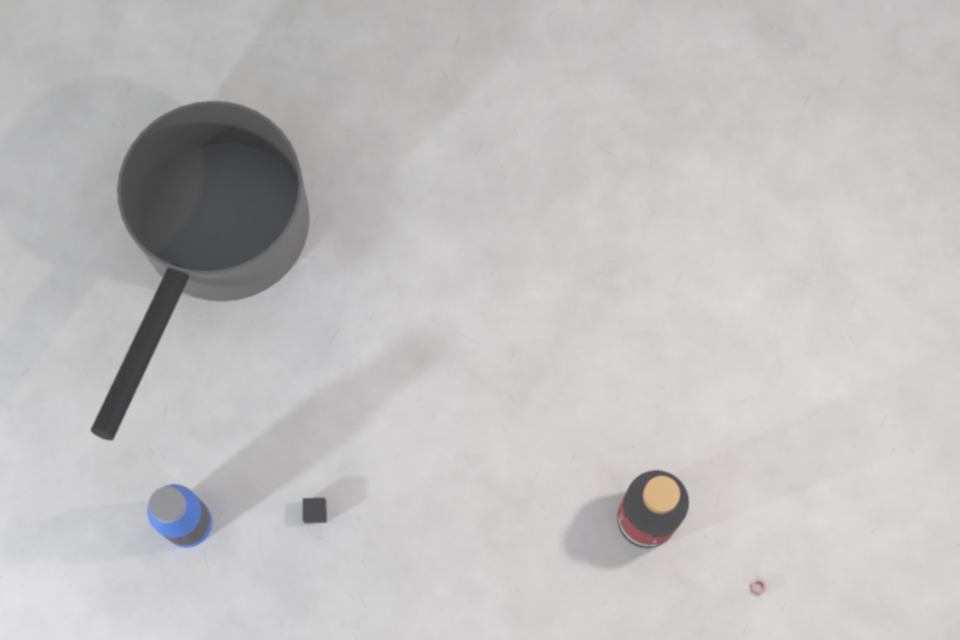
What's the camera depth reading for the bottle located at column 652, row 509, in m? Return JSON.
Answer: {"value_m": 1.40}
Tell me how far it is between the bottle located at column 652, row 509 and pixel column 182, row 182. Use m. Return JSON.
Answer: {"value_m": 0.57}
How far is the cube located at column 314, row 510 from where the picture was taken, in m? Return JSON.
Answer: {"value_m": 1.50}
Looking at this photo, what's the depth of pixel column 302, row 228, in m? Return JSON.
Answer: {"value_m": 1.56}
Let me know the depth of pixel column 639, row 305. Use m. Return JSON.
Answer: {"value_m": 1.58}
